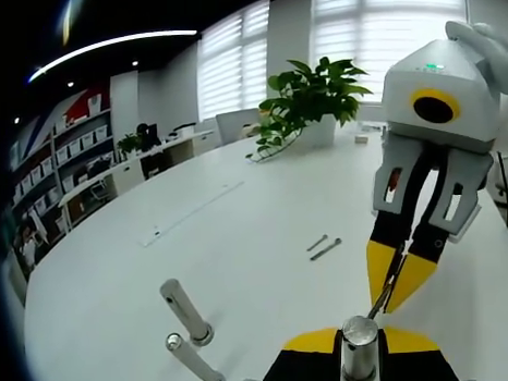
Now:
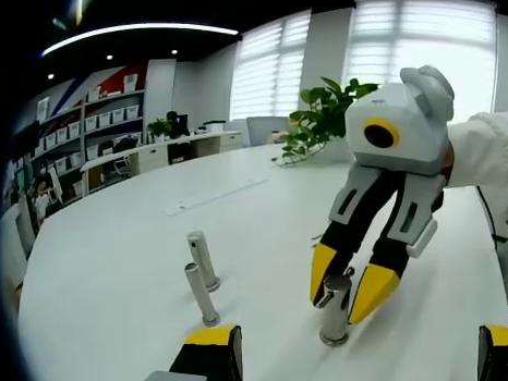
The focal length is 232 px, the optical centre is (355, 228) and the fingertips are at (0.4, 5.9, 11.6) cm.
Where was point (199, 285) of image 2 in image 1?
[187, 354]
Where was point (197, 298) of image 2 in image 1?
[189, 366]
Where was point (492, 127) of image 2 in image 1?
out of view
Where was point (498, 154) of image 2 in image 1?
out of view
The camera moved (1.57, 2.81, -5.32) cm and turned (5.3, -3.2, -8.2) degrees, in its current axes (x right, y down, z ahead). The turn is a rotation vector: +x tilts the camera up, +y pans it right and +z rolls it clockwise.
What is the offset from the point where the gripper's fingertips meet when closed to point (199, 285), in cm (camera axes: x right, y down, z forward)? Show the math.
In image 1: (187, 354)
Lens distortion: too large to triangulate
Estimated depth ≈ 15.4 cm
Right of the camera ≈ -12.8 cm
Down from the camera ≈ 4.7 cm
Offset = (right, down, depth) − fingertips = (-12.8, 4.7, 15.4) − (0.4, 5.9, 11.6) = (-13.2, -1.2, 3.8) cm
Is that point where the fingertips would close? no
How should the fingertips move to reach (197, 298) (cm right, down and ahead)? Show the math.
In image 1: (189, 366)
Lens distortion: too large to triangulate
Estimated depth ≈ 15.8 cm
Right of the camera ≈ -13.5 cm
Down from the camera ≈ 6.0 cm
Offset = (right, down, depth) − fingertips = (-13.5, 6.0, 15.8) − (0.4, 5.9, 11.6) = (-13.9, 0.1, 4.2) cm
Is that point where the fingertips would close? no
